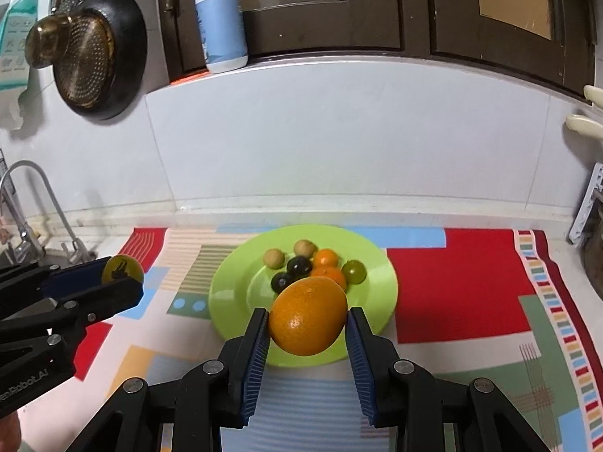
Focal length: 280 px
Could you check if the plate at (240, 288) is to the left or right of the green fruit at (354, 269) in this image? Left
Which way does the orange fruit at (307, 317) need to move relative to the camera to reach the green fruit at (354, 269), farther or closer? Farther
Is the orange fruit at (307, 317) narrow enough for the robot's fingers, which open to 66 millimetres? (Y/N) Y
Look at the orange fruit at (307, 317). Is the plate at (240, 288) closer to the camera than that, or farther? Farther
